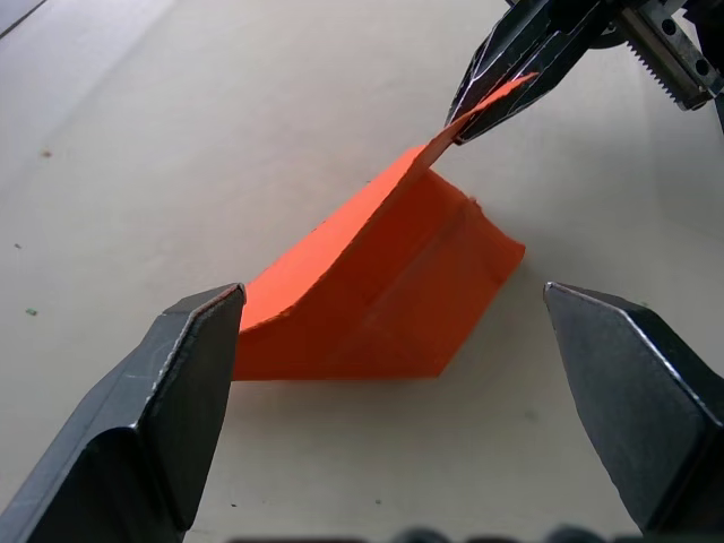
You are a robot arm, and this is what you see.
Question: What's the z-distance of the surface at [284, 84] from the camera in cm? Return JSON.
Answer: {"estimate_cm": 23.5}

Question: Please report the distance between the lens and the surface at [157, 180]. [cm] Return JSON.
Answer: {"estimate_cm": 19.3}

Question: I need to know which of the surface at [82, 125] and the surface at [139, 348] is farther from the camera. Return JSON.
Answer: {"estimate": "surface at [82, 125]"}

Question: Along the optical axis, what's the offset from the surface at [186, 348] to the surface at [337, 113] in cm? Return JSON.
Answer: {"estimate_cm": 16.3}

